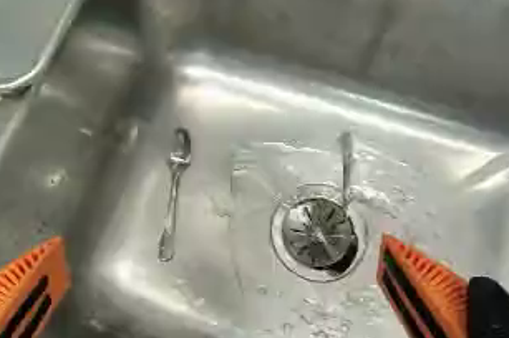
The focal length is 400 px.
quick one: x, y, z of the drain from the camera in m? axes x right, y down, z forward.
0.115, 0.088, 0.465

